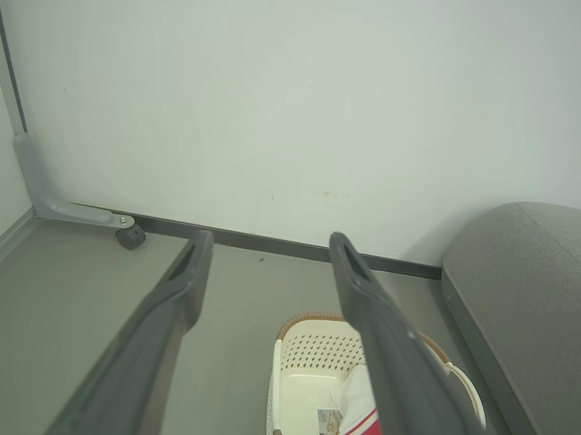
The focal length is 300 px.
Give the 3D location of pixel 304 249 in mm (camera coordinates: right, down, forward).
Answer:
(36, 87, 800)

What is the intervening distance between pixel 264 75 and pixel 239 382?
1.814 ft

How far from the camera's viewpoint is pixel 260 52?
0.519 m

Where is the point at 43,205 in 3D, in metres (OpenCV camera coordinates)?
(-0.549, -0.028, 0.606)

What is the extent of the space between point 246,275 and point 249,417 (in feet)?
1.003

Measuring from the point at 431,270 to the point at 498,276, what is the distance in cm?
25.5

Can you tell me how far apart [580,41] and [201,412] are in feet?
2.912

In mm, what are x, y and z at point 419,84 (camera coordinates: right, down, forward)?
(235, -242, 562)

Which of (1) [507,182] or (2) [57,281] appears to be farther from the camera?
(1) [507,182]

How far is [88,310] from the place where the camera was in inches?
20.29

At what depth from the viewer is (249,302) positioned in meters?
0.638

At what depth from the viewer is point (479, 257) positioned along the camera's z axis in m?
0.651

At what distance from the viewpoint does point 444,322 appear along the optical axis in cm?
75.2

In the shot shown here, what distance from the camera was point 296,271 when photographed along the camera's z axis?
0.757 metres

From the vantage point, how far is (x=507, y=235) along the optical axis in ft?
2.013

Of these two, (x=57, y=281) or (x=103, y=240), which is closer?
(x=57, y=281)

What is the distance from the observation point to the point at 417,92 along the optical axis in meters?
0.569

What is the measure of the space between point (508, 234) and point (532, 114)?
0.770ft

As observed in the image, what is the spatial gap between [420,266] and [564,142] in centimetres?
41.6

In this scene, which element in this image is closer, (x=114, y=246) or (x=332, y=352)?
(x=332, y=352)

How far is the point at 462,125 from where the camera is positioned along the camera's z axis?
606 millimetres
